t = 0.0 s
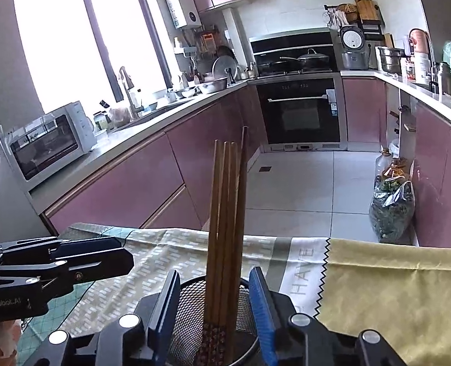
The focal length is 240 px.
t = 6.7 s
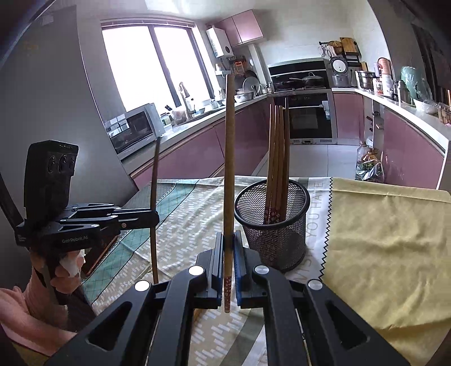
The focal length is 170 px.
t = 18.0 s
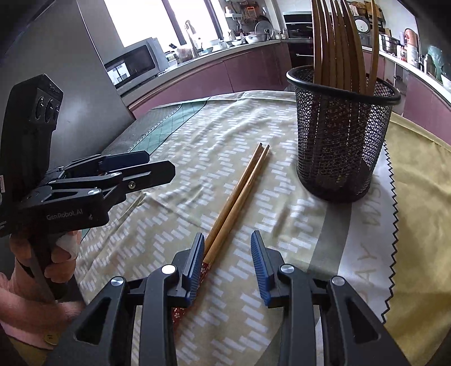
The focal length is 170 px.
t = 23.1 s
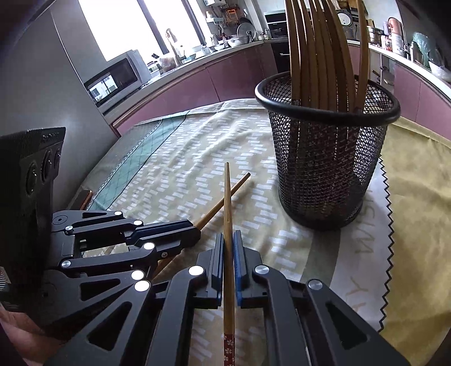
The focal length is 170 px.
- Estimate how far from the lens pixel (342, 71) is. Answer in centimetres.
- The camera is separated from pixel (342, 71) by 7.8 cm.
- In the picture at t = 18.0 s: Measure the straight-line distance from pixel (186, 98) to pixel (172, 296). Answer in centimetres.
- Taking depth into account, pixel (186, 98) and pixel (172, 296) are 91.1 cm apart.
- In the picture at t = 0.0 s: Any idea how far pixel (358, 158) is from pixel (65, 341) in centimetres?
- The distance separating pixel (358, 158) and pixel (65, 341) is roughly 235.7 cm.
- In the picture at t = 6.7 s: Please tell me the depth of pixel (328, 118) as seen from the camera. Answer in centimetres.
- Measured from the camera, pixel (328, 118) is 181.8 cm away.
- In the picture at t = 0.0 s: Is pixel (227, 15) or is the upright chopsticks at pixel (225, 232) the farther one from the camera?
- Looking at pixel (227, 15) and the upright chopsticks at pixel (225, 232), the one further back is pixel (227, 15).
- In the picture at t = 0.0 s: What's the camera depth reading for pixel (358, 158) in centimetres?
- The z-distance from the camera to pixel (358, 158) is 200.6 cm.
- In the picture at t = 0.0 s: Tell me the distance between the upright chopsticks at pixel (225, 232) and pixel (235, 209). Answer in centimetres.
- From the upright chopsticks at pixel (225, 232) to pixel (235, 209) it is 1.8 cm.
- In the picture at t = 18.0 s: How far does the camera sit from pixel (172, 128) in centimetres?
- The camera sees pixel (172, 128) at a depth of 31.6 cm.
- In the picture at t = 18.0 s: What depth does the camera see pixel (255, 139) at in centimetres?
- Pixel (255, 139) is at a depth of 21.5 cm.
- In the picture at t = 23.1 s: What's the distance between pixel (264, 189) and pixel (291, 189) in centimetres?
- The direct distance between pixel (264, 189) and pixel (291, 189) works out to 5.0 cm.
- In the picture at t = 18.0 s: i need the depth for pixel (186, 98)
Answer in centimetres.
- The estimated depth of pixel (186, 98) from the camera is 77.5 cm.
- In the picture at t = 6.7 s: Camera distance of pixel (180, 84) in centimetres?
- The distance between the lens and pixel (180, 84) is 131.1 cm.
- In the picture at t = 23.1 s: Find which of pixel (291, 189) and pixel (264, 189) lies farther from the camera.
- Between pixel (291, 189) and pixel (264, 189), the greater distance from the camera belongs to pixel (264, 189).
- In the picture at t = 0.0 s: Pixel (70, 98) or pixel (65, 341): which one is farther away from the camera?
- Between pixel (70, 98) and pixel (65, 341), the object deeper in the scene is pixel (70, 98).
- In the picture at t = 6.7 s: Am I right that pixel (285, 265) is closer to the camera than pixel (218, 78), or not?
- yes
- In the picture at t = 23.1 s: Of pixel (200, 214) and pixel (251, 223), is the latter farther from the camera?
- no
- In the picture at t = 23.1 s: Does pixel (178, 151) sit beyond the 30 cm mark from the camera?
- no
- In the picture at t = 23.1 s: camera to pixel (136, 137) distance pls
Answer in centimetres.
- Pixel (136, 137) sits 38.1 cm from the camera.
